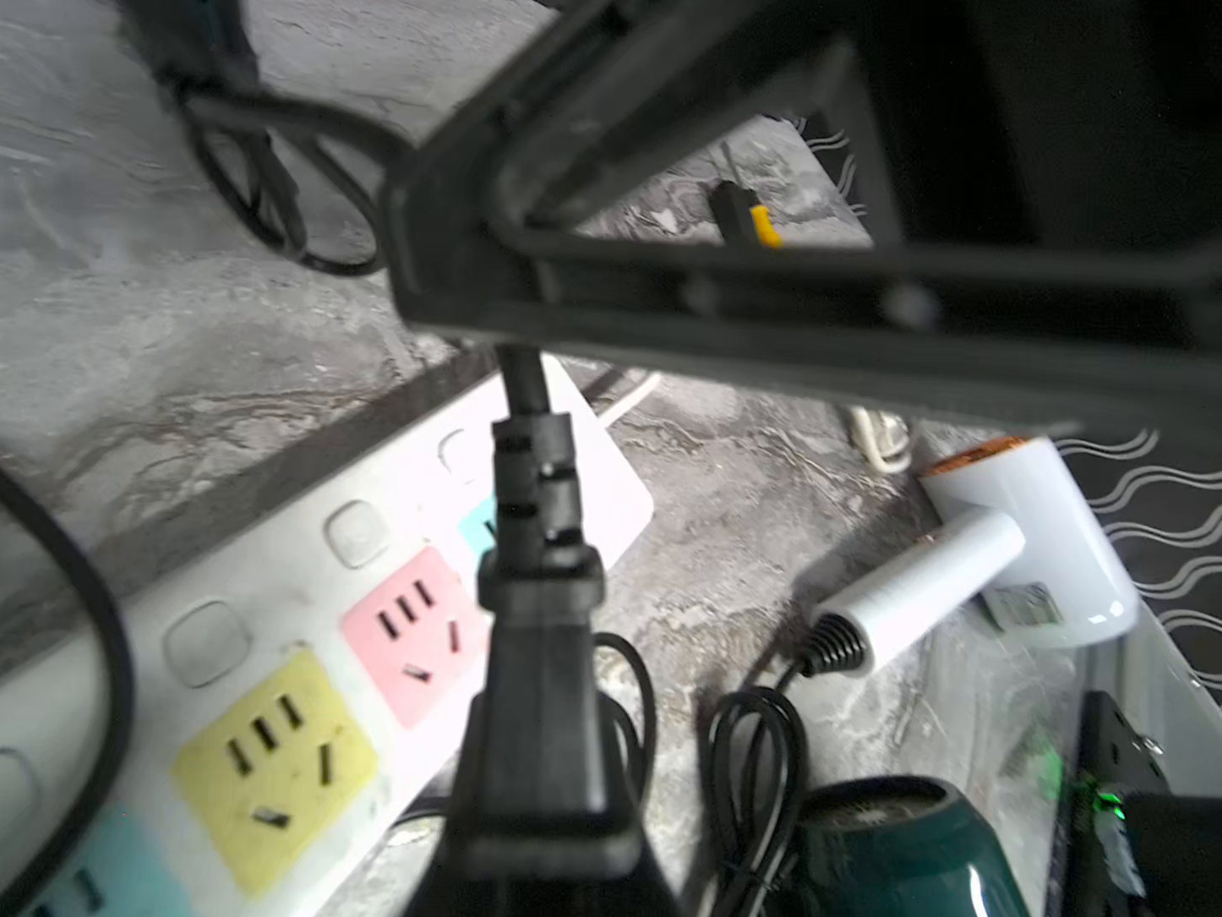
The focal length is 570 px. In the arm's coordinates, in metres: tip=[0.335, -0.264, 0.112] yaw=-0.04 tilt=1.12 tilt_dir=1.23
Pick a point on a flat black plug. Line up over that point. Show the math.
Flat black plug: pixel (539, 680)
Where the gripper would land: (406, 731)
Gap right in the image ≈ -0.012 m (measured parallel to the ground, though from here the point appears right of the landing spot)
Gap up in the image ≈ 0.002 m
Image right, in the arm's axes = (cos(yaw), sin(yaw)) = (cos(-0.04), sin(-0.04)) = (0.999, -0.040)
Image up, in the arm's axes = (-sin(yaw), cos(yaw)) = (0.040, 0.999)
Move = gap right * image right + gap up * image up = -0.012 * (0.999, -0.040) + 0.002 * (0.040, 0.999) = (-0.012, 0.002) m
New position = tip + move = (0.335, -0.264) + (-0.012, 0.002) = (0.323, -0.262) m
Distance to move = sqrt((-0.012)^2 + 0.002^2) = 0.012 m
Lined up before moving (within 0.02 m)? 0.012 < 0.02, so yes
